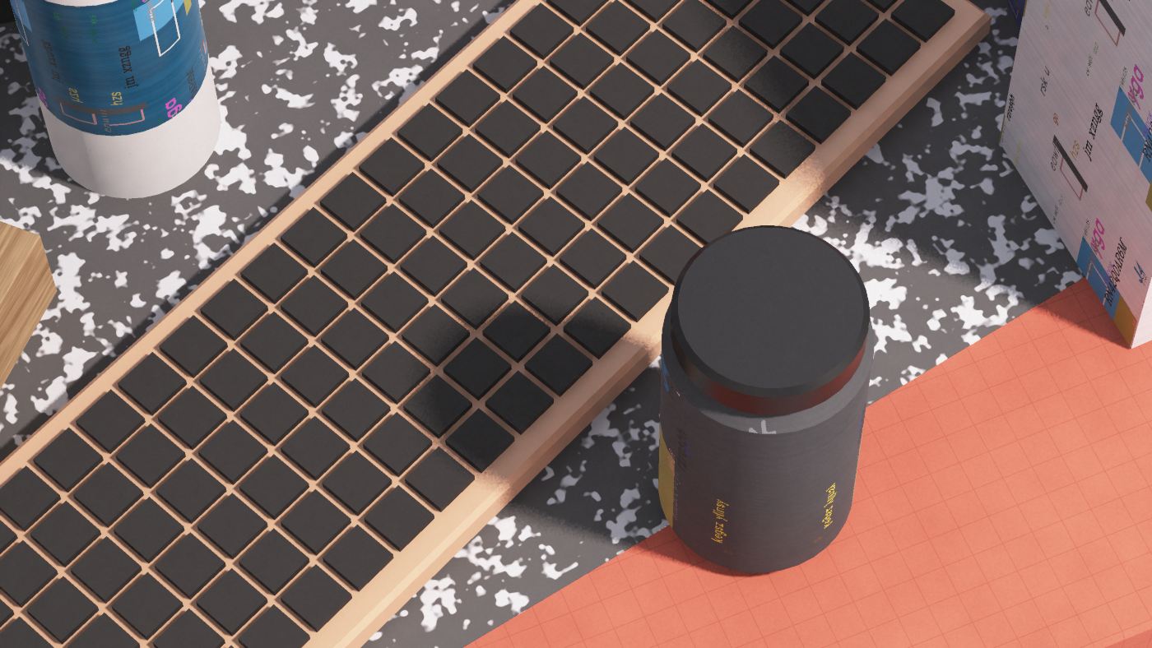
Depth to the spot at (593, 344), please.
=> Roughly 41.6 inches.
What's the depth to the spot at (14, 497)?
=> I'd say 40.6 inches.
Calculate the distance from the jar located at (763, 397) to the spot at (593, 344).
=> I'd say 5.4 inches.
